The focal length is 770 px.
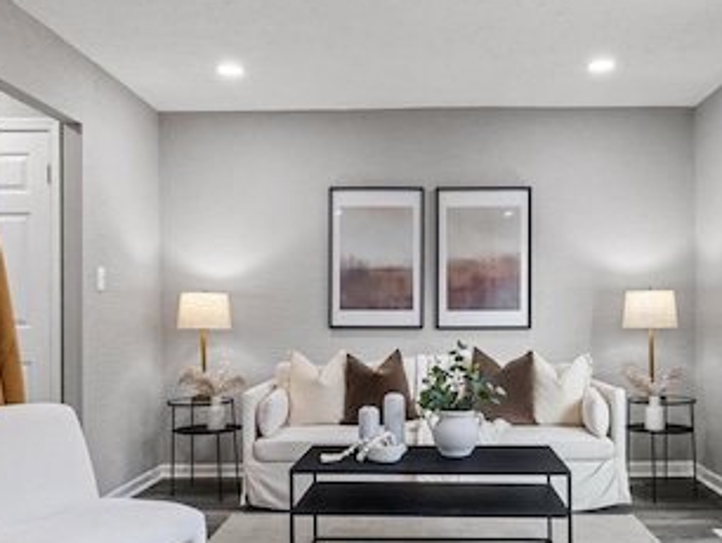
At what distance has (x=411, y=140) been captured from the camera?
522 cm

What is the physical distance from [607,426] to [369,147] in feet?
7.92

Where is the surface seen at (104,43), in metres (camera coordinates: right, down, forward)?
(-1.26, -1.12, 4.04)

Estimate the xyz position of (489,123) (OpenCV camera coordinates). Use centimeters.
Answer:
(87, -97, 516)

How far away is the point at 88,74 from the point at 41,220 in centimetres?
82

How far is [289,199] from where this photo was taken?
5.27 metres

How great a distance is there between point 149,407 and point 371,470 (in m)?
2.35

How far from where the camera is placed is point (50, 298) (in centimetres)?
435

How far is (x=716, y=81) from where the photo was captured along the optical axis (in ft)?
14.7

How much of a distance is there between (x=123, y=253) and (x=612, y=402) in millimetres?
2993

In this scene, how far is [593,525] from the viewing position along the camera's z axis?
3.75 m

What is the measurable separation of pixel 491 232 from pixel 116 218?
2335 millimetres

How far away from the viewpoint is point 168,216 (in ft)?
17.6

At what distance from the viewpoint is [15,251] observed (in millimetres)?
4379

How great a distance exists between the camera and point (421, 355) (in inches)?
199

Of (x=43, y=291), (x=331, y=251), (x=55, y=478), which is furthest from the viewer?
(x=331, y=251)

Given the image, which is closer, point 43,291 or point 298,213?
point 43,291

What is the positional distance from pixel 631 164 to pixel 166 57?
295cm

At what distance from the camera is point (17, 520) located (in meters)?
2.45

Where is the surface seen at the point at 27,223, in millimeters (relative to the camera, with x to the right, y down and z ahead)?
(-1803, -247, 4382)

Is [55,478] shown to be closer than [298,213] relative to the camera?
Yes

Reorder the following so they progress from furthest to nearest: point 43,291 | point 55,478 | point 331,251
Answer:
point 331,251 → point 43,291 → point 55,478
